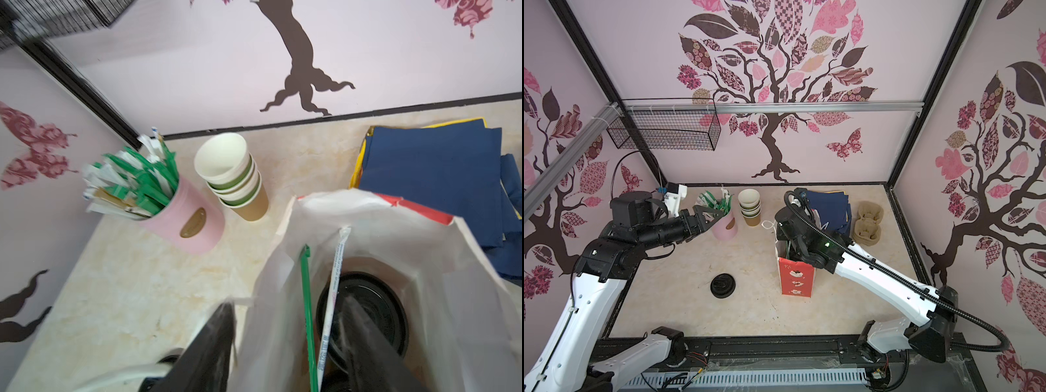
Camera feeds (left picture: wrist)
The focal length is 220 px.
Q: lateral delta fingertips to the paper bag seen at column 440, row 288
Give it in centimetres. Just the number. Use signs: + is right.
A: 11.6
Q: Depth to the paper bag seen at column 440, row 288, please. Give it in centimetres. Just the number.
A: 16.3
